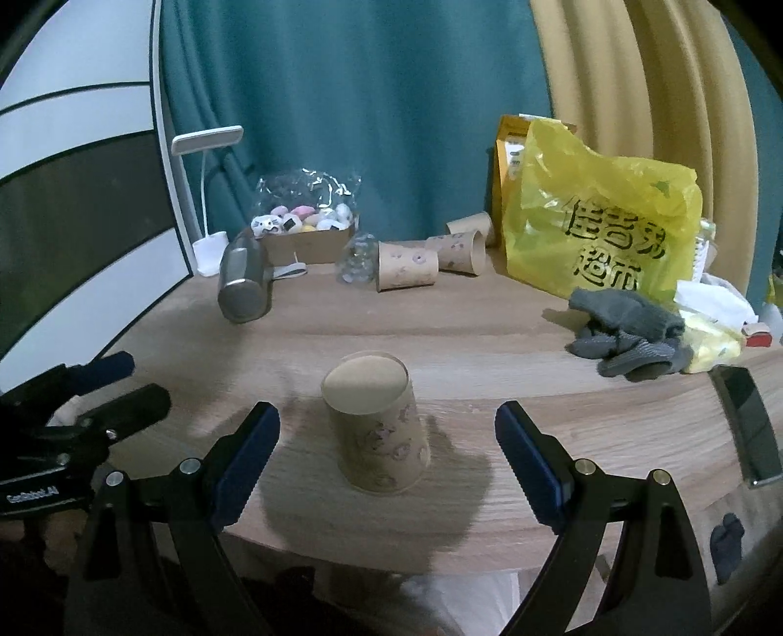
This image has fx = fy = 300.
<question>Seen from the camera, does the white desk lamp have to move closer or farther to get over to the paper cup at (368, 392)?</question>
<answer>Closer</answer>
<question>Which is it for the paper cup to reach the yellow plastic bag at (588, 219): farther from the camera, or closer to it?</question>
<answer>Farther</answer>
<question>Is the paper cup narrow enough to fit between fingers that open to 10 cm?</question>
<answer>Yes</answer>
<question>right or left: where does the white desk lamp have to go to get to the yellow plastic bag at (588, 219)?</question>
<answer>Right</answer>
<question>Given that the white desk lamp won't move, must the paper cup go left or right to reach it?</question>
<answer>Left</answer>
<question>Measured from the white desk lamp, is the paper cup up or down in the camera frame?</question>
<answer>Down</answer>
